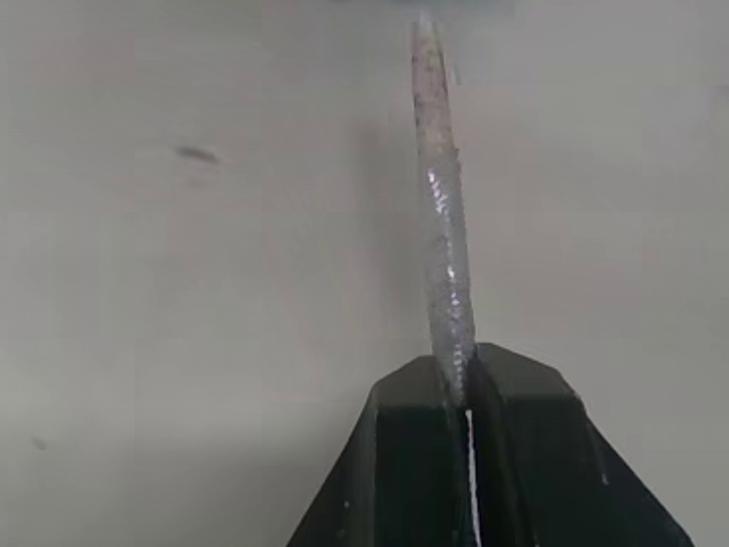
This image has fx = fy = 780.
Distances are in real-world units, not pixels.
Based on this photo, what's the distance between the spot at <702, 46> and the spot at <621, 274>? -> 52 millimetres
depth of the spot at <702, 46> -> 146 millimetres
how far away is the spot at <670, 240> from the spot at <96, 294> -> 92 millimetres
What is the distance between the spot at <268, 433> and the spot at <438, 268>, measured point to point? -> 33 millimetres
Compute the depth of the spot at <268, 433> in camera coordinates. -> 109 millimetres
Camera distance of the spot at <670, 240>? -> 129 millimetres
